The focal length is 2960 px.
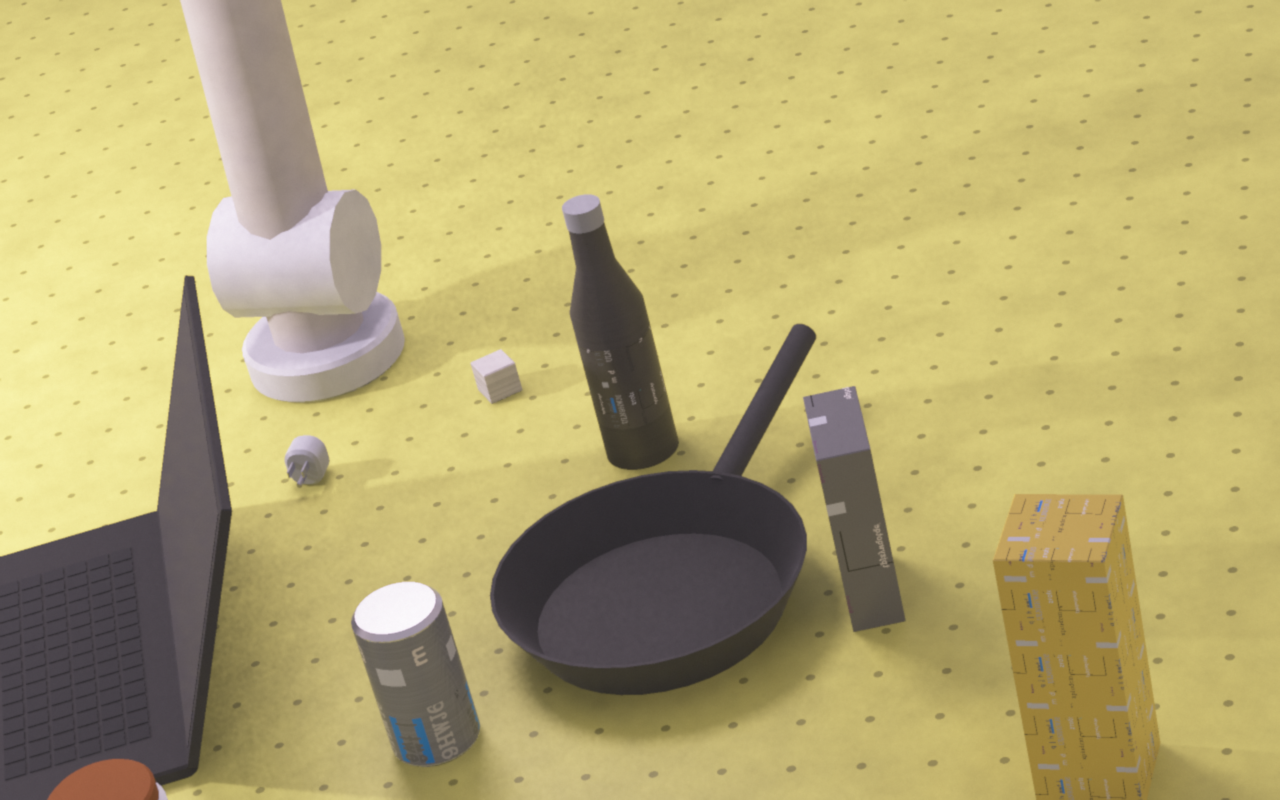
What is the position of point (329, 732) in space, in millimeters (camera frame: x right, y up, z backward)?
(-228, -244, -2173)

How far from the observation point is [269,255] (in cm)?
252.0

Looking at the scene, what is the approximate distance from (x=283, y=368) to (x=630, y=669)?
1.971 feet

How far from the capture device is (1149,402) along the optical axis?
7.564 feet

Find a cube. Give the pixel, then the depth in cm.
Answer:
(496,376), 249.8 cm

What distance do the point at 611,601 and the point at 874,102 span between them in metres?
0.775

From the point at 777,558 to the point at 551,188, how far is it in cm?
70.1

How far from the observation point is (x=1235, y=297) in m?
2.405

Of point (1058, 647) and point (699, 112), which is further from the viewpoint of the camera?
point (699, 112)

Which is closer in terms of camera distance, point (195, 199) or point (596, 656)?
point (596, 656)

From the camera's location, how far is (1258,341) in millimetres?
2344

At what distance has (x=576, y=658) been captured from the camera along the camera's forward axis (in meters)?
2.178

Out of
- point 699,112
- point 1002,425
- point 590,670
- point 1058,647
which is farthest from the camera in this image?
point 699,112

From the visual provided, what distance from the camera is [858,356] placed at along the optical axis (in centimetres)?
245.0

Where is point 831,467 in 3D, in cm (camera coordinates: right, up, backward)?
(13.4, -4.7, -206.3)

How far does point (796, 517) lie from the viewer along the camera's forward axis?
7.211 feet

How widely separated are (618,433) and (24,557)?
1.665 feet

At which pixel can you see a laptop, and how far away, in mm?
[122,613], 2338 mm

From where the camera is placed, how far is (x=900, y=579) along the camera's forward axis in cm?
218.2
